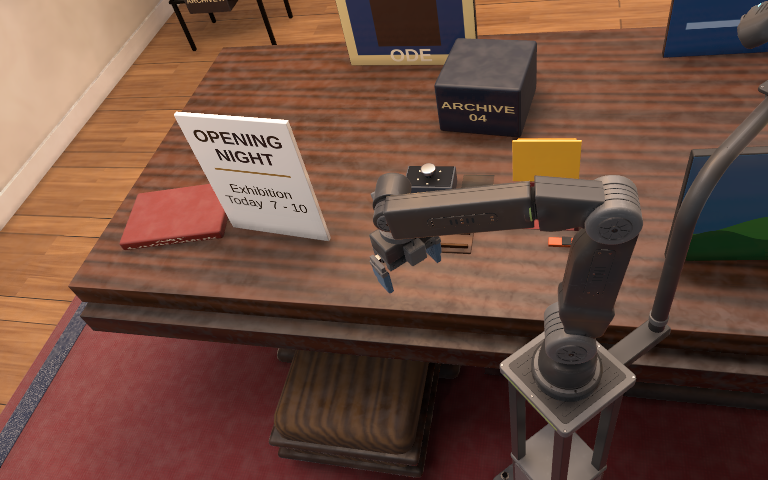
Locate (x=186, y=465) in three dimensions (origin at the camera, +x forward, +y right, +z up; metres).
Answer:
(2.181, -0.703, -0.803)

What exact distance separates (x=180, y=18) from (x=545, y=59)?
9.219ft

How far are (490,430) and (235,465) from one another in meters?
0.896

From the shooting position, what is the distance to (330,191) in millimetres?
1867

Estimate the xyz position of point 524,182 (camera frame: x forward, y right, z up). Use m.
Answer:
(0.860, 0.197, 0.081)

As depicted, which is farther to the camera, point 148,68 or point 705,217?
point 148,68

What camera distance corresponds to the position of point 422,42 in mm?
2152

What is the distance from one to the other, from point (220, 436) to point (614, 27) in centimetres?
302.2

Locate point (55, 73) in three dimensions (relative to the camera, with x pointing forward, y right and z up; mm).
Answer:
(3621, -1941, 984)

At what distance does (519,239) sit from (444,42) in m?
0.870

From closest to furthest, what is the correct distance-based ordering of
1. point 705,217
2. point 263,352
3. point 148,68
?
point 705,217
point 263,352
point 148,68

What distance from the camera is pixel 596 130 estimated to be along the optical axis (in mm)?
1839

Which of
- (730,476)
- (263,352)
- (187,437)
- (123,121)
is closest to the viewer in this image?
(730,476)

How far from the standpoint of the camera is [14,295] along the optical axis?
2.938 meters

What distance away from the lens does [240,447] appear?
2190 millimetres

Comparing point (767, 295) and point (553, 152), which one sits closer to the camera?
point (767, 295)

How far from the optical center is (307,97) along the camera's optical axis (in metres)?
2.221

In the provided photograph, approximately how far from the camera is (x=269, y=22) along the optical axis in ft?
12.907

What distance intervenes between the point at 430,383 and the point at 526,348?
818 mm

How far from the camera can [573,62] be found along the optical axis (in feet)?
6.826

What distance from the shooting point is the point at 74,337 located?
2.660 metres

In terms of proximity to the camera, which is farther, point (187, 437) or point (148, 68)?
point (148, 68)

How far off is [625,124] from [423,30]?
75.2 centimetres
